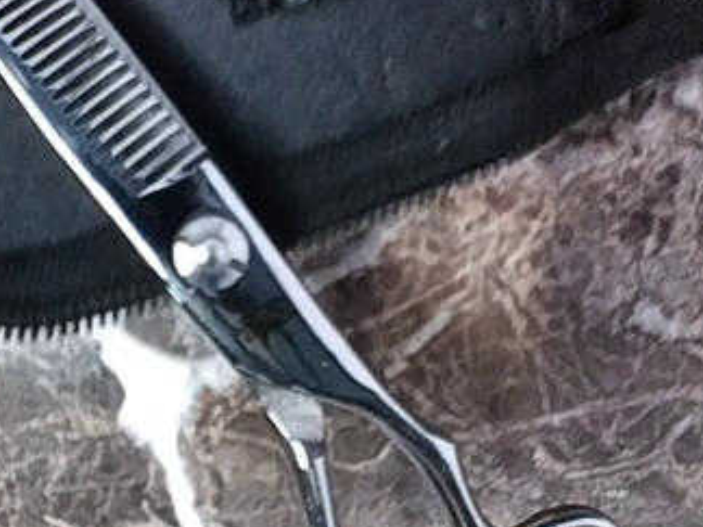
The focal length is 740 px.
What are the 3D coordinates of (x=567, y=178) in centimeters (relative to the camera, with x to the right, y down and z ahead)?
(3.1, -1.2, 10.5)

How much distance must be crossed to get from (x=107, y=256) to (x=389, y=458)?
58mm

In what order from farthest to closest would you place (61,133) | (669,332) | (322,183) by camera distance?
(669,332)
(322,183)
(61,133)

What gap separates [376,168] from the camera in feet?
0.312

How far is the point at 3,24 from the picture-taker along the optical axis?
0.070 metres

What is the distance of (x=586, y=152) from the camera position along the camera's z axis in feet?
0.340

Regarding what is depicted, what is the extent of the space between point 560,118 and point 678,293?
0.134 feet

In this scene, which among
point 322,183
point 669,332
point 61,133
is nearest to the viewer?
point 61,133

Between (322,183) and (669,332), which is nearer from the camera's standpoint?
(322,183)

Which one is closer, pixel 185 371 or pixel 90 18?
pixel 90 18

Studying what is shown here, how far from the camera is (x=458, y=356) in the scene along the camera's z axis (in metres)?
0.114

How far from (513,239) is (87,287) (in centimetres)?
6.0

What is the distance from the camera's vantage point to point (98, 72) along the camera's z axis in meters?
0.074

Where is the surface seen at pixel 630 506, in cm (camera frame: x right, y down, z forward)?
(5.4, 4.5, 13.0)

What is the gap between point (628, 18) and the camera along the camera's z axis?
8.9 cm

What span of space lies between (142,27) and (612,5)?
0.059m

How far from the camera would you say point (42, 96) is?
0.072 metres

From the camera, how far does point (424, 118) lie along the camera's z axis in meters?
0.093

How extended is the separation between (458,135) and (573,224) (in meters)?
0.026

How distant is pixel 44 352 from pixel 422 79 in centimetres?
6.8

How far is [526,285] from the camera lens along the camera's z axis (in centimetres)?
11.0

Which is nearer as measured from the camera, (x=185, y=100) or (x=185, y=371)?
(x=185, y=100)

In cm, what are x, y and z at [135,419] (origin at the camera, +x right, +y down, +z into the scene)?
(-3.4, 2.5, 11.2)
